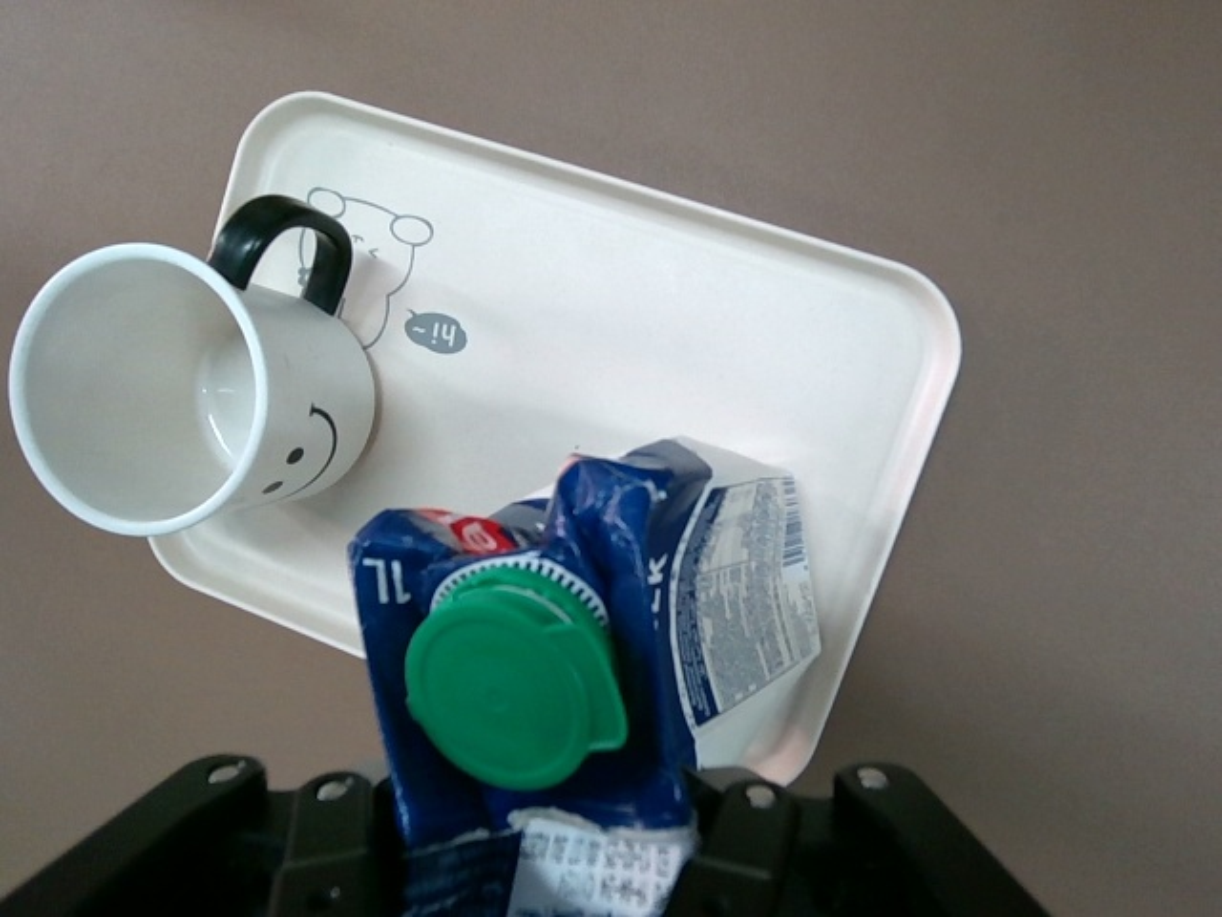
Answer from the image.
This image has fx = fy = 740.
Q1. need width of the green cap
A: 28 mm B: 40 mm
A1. A: 28 mm

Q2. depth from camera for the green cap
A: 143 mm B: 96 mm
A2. B: 96 mm

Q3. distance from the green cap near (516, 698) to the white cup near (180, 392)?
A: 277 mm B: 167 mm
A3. A: 277 mm

